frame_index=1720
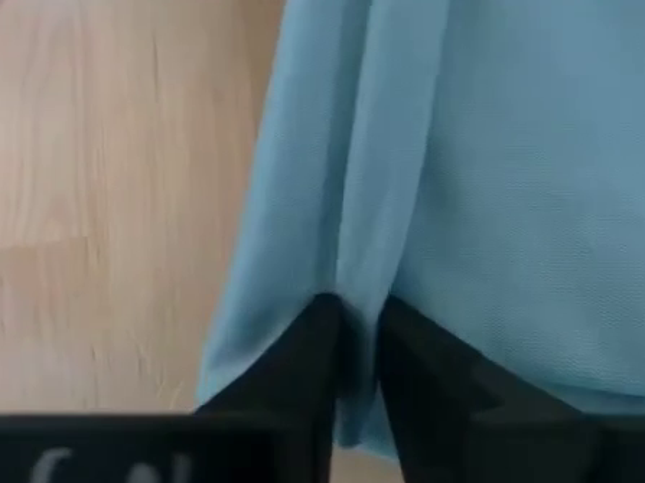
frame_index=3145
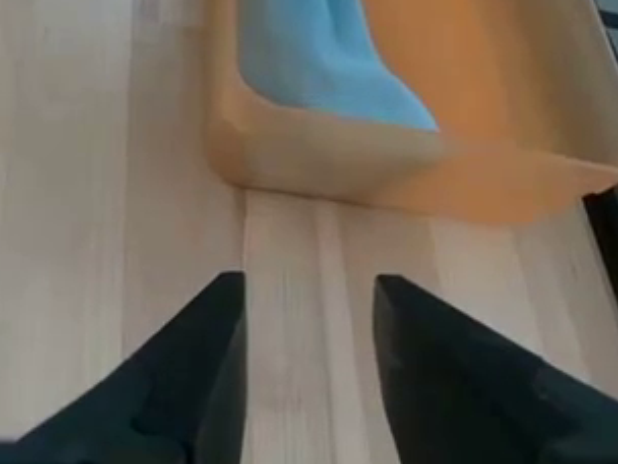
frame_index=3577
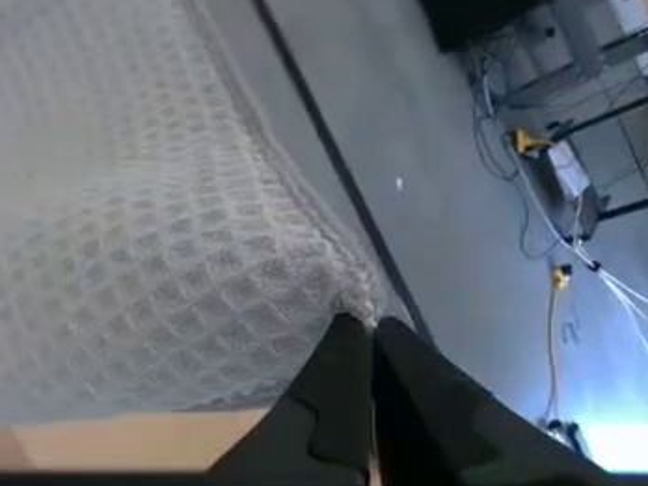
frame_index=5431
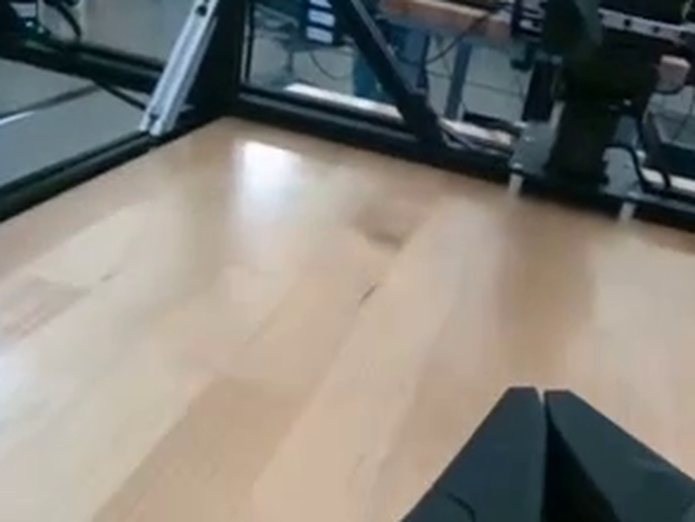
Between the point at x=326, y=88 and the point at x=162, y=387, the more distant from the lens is the point at x=326, y=88.
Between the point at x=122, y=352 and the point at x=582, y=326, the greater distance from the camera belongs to the point at x=582, y=326.
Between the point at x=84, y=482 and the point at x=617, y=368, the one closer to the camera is the point at x=84, y=482.
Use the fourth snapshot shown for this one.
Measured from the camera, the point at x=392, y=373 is 422 mm away.
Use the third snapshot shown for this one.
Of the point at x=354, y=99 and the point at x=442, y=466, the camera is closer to the point at x=442, y=466.
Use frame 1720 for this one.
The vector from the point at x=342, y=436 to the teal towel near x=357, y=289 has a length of 33 mm.
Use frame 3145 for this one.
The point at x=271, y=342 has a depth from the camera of 270 mm.
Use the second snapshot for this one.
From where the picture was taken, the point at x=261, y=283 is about 279 mm away.
